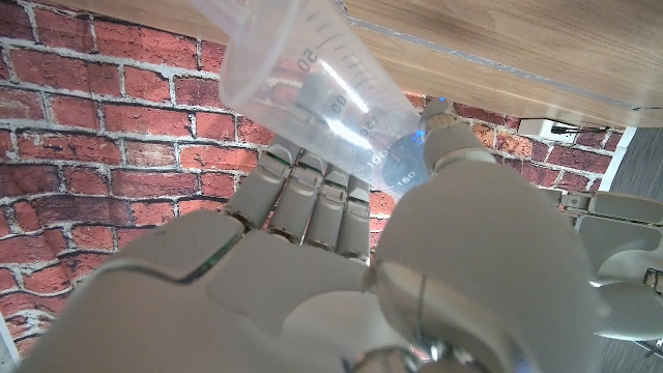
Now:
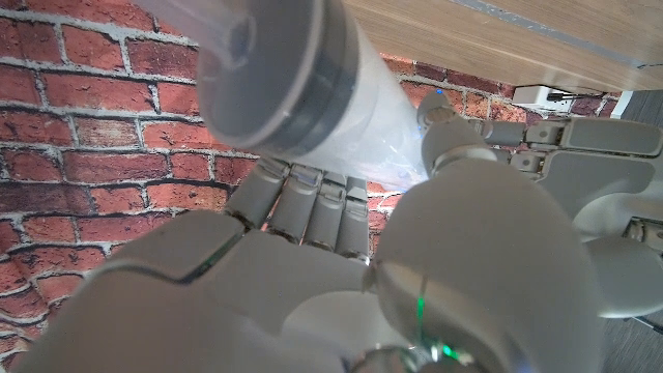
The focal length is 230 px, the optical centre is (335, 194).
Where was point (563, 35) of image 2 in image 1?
[558, 83]
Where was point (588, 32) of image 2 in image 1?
[580, 82]
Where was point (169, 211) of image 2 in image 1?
hidden
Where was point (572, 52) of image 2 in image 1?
[569, 95]
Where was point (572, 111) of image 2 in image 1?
[578, 142]
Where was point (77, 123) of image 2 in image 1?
[126, 146]
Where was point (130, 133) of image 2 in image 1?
[169, 154]
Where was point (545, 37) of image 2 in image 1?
[542, 84]
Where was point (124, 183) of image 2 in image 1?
[160, 199]
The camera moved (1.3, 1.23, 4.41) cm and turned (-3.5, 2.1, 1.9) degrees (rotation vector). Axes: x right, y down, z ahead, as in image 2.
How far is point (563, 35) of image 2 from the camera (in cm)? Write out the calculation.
In image 1: (558, 83)
Lens distortion: small, but non-square pixels can throw off triangulation
Depth: about 35.2 cm
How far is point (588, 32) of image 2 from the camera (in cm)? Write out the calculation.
In image 1: (580, 82)
Lens distortion: small, but non-square pixels can throw off triangulation
Depth: about 33.3 cm
